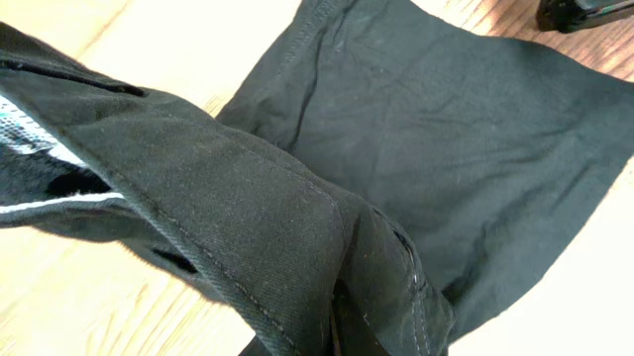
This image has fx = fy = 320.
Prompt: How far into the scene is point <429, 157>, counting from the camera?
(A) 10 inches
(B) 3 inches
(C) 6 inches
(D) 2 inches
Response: (A)

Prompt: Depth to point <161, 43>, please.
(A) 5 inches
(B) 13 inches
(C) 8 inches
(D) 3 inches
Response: (B)

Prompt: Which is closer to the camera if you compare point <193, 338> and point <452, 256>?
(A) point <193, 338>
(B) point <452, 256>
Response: (B)

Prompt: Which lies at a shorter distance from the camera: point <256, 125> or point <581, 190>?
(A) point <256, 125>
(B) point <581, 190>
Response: (B)

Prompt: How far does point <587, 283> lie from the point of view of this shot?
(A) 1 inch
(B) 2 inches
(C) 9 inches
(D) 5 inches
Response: (C)

